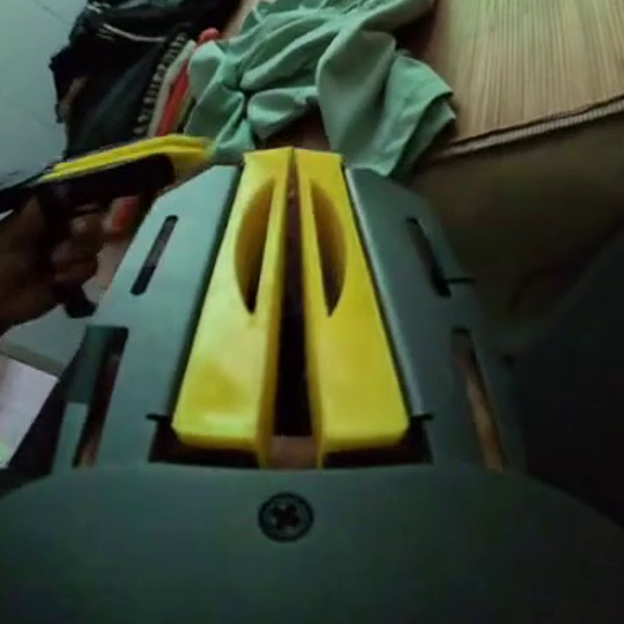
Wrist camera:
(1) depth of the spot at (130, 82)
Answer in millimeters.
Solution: about 699 mm
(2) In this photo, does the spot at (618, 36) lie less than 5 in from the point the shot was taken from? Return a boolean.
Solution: false
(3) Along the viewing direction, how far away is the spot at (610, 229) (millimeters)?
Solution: about 208 mm
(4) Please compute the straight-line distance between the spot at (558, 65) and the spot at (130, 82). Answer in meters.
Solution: about 0.736 m
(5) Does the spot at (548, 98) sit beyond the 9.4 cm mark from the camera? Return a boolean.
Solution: true
